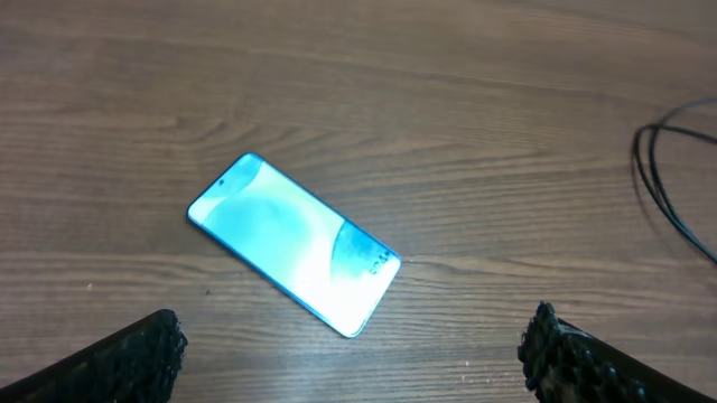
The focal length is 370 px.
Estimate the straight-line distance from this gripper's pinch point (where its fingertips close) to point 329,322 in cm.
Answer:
17.3

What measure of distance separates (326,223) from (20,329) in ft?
0.673

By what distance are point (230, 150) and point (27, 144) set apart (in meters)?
0.147

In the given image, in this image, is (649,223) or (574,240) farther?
(649,223)

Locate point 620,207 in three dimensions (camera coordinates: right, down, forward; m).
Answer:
(0.276, 0.006, 0.382)

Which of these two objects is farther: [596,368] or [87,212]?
[87,212]

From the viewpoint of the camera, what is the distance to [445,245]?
31.5cm

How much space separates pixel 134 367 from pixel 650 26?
774 mm

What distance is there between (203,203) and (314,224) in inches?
3.35

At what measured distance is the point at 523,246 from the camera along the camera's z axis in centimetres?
33.3

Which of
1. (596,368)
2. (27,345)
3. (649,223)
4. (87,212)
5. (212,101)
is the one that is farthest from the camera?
(649,223)

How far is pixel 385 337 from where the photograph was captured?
271mm

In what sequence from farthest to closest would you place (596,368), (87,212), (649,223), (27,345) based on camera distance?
(649,223) → (87,212) → (27,345) → (596,368)

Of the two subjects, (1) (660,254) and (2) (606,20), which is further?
(2) (606,20)

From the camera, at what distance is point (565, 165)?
391mm

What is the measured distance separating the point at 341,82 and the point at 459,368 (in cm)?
28.2

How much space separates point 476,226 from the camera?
1.086ft

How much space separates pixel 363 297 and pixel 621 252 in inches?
10.64

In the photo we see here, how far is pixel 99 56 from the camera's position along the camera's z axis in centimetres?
32.1

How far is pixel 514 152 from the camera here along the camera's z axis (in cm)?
38.2

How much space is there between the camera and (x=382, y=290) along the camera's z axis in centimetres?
27.6

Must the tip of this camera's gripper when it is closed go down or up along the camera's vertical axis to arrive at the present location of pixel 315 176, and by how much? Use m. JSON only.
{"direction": "up", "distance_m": 0.056}

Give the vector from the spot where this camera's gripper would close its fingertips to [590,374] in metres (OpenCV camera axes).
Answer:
(0.047, 0.001, -0.023)

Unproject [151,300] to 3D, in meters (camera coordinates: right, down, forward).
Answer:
(-0.142, 0.067, 0.247)

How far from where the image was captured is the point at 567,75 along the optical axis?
0.464 m

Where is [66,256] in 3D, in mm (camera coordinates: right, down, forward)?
(-201, 38, 247)

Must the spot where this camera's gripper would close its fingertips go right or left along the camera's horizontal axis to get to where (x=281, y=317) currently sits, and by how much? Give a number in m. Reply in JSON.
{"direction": "left", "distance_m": 0.055}
